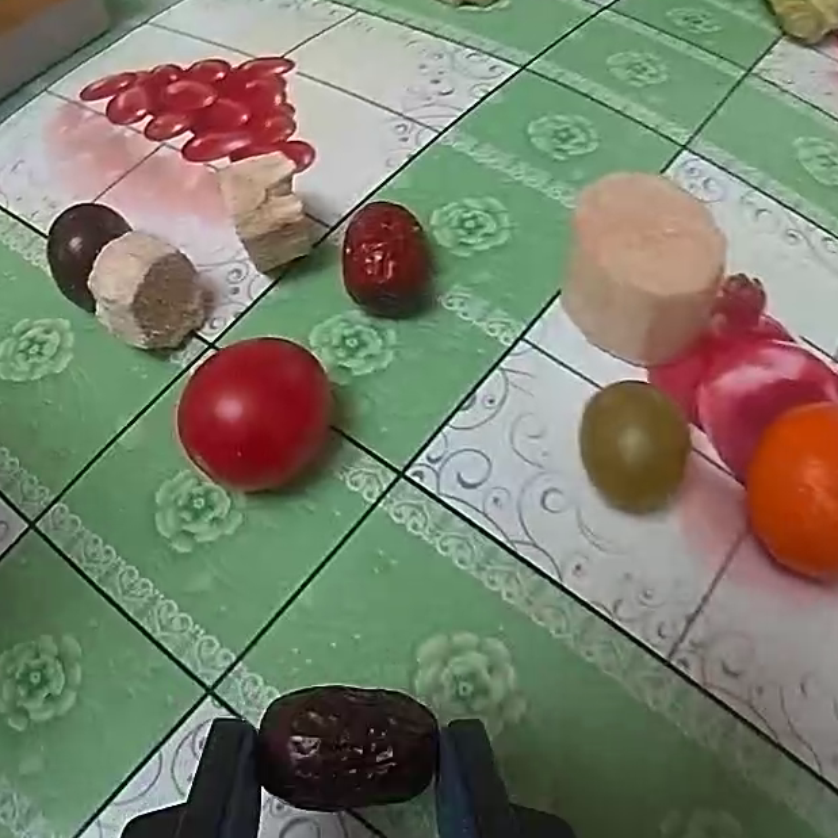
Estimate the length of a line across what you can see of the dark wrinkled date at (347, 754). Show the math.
True size ≈ 1.8 cm
Opposite edges: (347, 687), (347, 811)
Size in pixels = 811 - 687 = 124 px
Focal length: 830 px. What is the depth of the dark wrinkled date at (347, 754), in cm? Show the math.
Distance from the camera = focal length · true size / size in pixels = 830 · 1.8 / 124 = 12.0 cm
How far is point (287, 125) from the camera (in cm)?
22.9
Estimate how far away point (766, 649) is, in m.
0.153
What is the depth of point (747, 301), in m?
0.190
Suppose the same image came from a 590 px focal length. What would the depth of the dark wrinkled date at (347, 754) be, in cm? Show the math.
Distance from the camera = focal length · true size / size in pixels = 590 · 1.8 / 124 = 8.6 cm
